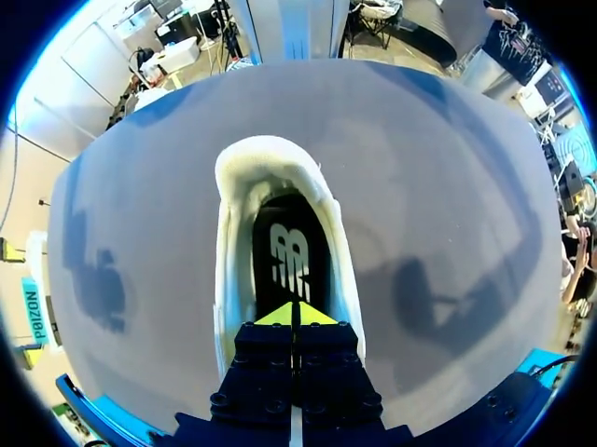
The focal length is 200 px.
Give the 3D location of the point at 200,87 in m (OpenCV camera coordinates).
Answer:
(-0.155, -0.225, 0.226)

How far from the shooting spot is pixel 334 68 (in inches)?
8.56

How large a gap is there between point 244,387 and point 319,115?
9.81 inches

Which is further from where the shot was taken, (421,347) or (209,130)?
(209,130)

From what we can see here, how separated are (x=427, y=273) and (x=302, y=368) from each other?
7.04 inches

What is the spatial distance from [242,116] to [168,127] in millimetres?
123

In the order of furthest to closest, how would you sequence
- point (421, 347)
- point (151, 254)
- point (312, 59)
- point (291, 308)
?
point (312, 59) → point (151, 254) → point (421, 347) → point (291, 308)

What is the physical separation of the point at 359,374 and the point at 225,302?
7.7 centimetres

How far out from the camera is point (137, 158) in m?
0.215

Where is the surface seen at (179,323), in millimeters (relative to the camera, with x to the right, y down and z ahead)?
(-136, 111, 180)

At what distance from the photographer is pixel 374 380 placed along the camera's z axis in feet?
0.526

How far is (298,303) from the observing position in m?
0.104

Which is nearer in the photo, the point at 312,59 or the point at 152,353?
the point at 152,353

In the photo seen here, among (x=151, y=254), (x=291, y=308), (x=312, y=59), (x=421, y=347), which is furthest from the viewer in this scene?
(x=312, y=59)

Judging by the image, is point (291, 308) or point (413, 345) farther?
point (413, 345)

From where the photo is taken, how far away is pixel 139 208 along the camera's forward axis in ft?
0.664

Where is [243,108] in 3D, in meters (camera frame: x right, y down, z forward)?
(-0.068, -0.153, 0.213)

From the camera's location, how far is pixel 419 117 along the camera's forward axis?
0.658ft

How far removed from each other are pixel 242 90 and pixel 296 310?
274 mm

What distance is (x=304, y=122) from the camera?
0.205 m

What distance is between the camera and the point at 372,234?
18.4 centimetres

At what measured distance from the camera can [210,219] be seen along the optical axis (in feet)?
0.637

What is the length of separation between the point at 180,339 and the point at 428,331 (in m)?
0.289
